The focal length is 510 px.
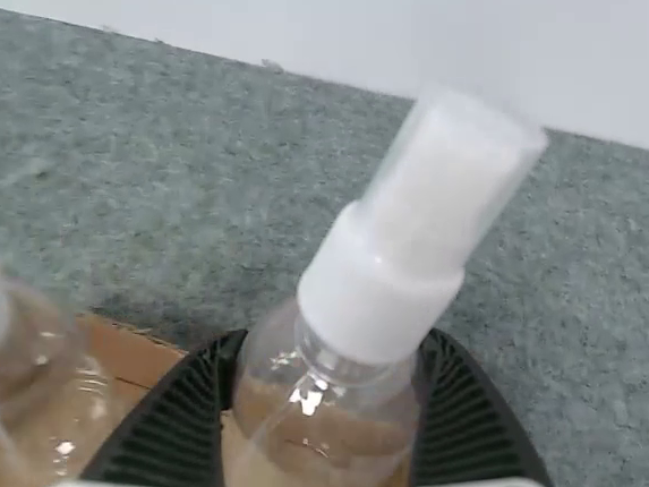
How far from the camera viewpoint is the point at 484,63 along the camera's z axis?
1.107ft

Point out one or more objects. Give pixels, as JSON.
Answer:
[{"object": "capped bottle", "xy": [316, 426]}]

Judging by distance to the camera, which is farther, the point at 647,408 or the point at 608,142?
the point at 608,142

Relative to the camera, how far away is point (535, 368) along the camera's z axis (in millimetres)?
254

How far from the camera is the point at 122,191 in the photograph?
0.285 metres

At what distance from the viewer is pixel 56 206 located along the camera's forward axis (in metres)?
0.272

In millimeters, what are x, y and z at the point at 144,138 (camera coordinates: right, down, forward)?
(-105, -61, 305)

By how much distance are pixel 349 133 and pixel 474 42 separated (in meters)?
0.100

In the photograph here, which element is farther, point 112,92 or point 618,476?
point 112,92

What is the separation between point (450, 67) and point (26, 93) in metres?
0.265

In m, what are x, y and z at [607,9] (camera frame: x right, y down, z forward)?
(0.168, -0.139, 0.295)

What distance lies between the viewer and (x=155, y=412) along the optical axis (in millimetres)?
94

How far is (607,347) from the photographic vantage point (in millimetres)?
263

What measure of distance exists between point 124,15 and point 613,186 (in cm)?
34.8

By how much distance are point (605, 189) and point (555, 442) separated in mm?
177

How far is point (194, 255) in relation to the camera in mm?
272

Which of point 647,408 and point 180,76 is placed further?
point 180,76

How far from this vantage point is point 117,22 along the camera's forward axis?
35.9 centimetres
